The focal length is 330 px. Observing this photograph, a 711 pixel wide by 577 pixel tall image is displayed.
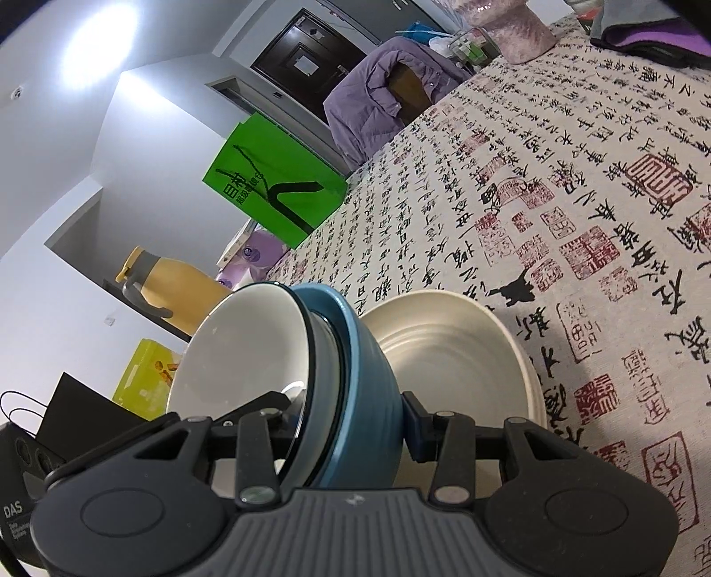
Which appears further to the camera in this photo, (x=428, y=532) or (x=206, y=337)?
(x=206, y=337)

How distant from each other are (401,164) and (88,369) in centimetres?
283.0

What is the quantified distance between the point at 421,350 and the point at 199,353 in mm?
144

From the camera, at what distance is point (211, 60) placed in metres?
3.076

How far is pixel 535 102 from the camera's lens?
0.306 meters

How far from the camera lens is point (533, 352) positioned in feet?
0.586

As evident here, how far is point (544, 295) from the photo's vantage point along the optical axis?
19.0 cm

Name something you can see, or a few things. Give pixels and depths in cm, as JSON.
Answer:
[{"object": "cream plate", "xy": [445, 351], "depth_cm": 20.9}]

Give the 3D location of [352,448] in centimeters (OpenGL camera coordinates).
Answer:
(-0.1, -4.0, -9.9)

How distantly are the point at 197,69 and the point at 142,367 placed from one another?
3974 mm

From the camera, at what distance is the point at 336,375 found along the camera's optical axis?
115 mm

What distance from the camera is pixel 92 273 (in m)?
3.602

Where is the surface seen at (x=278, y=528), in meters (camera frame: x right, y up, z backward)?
(-0.014, -0.036, -0.048)

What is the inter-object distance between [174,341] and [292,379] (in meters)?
3.147

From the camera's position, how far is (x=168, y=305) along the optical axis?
62.9cm

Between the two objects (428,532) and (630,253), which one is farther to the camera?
(630,253)

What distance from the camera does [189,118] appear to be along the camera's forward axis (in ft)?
7.542

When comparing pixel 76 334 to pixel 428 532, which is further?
pixel 76 334
